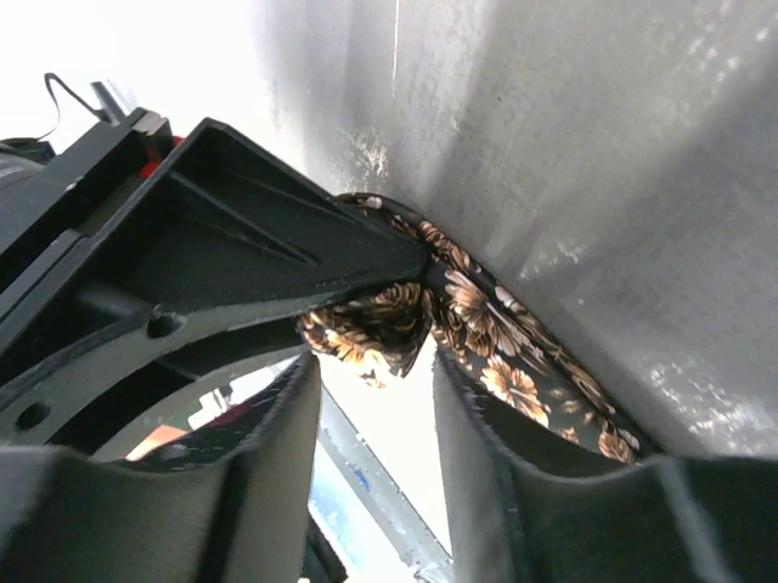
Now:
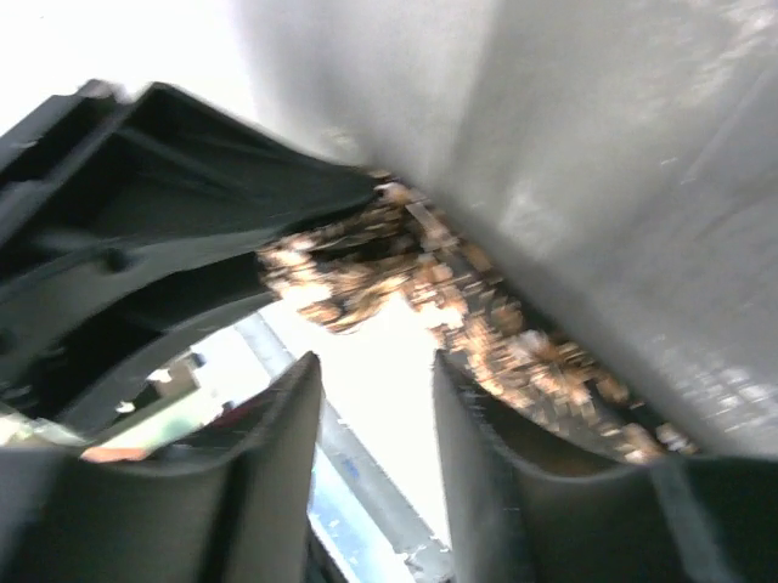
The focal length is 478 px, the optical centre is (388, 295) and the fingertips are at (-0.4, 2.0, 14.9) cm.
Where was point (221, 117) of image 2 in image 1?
[274, 160]
